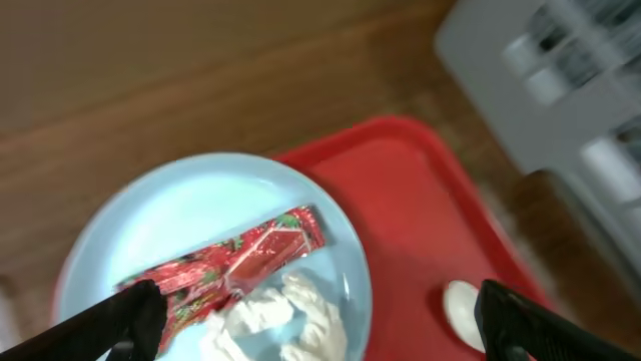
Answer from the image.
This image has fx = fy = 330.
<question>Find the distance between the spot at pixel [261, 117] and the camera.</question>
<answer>~10.9 inches</answer>
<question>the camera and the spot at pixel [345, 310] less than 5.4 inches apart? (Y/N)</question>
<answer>N</answer>
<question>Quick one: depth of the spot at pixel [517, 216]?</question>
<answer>~10.6 inches</answer>
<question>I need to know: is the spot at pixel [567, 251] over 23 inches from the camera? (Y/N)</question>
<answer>N</answer>
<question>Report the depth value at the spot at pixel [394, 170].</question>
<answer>~10.6 inches</answer>
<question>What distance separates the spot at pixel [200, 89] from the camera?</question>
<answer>~11.0 inches</answer>
